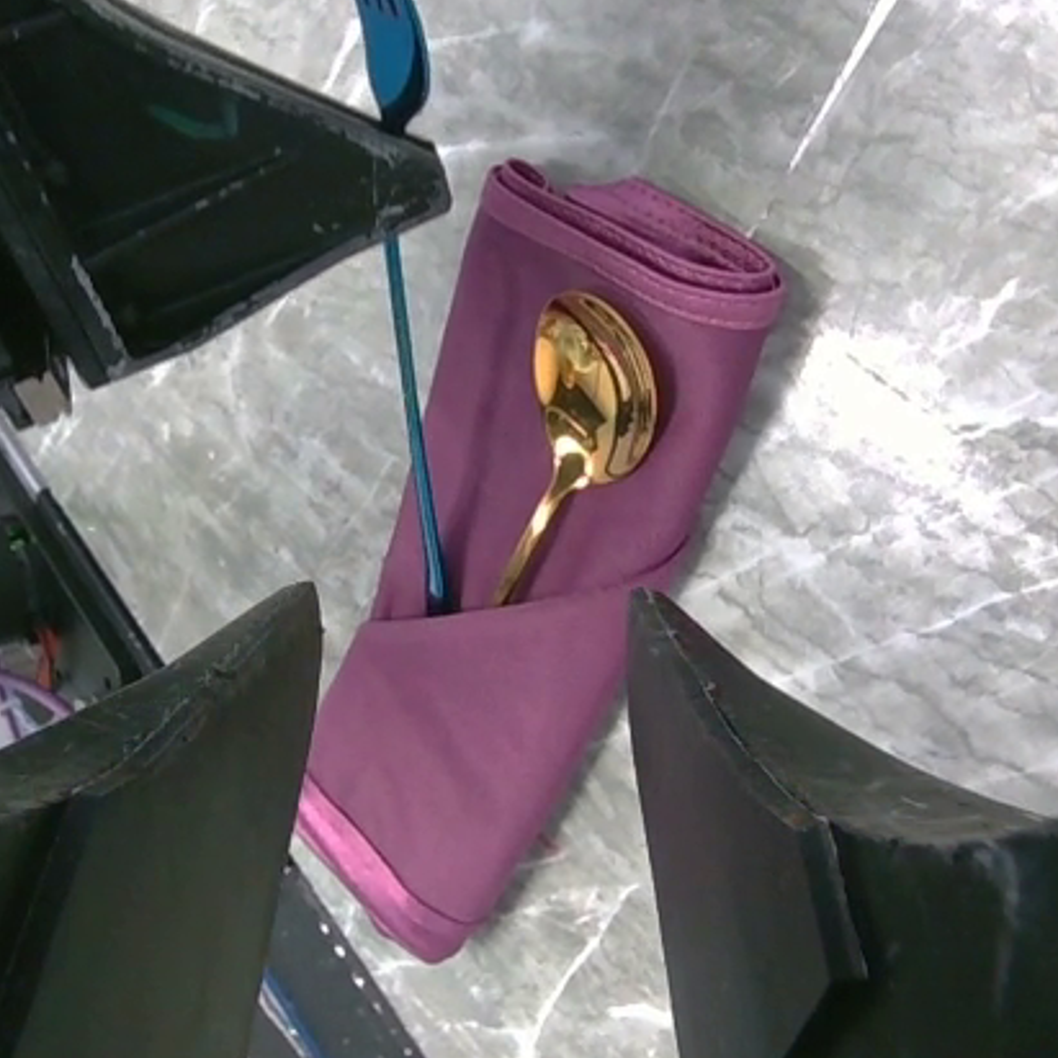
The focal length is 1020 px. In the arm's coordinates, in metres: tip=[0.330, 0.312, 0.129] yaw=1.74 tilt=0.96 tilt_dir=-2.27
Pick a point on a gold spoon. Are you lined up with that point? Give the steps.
Gold spoon: at (588, 400)
Spot straight below the gripper: (821, 498)
Gap right in the picture ≈ -0.046 m
Gap up in the picture ≈ 0.020 m
Picture right, in the arm's axes = (cos(yaw), sin(yaw)) = (cos(1.74), sin(1.74)) = (-0.168, 0.986)
Picture up, in the arm's axes = (-sin(yaw), cos(yaw)) = (-0.986, -0.168)
Move = gap right × picture right + gap up × picture up = -0.046 × (-0.168, 0.986) + 0.020 × (-0.986, -0.168) = (-0.012, -0.049) m
Target = tip + move = (0.330, 0.312) + (-0.012, -0.049) = (0.318, 0.263) m
Length of the move = √((-0.012)² + (-0.049)²) = 0.050 m
Lined up (within 0.02 m)? 0.050 ≥ 0.02, so no
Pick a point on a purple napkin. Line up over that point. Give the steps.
Purple napkin: at (523, 688)
Spot straight below the gripper: (821, 498)
Gap right in the picture ≈ -0.074 m
Gap up in the picture ≈ -0.061 m
Picture right, in the arm's axes = (cos(yaw), sin(yaw)) = (cos(1.74), sin(1.74)) = (-0.168, 0.986)
Picture up, in the arm's axes = (-sin(yaw), cos(yaw)) = (-0.986, -0.168)
Move = gap right × picture right + gap up × picture up = -0.074 × (-0.168, 0.986) + (-0.061) × (-0.986, -0.168) = (0.073, -0.063) m
Target = tip + move = (0.330, 0.312) + (0.073, -0.063) = (0.403, 0.249) m
Length of the move = √(0.073² + (-0.063)²) = 0.096 m
Lined up before moving (within 0.02 m)? 0.096 ≥ 0.02, so no
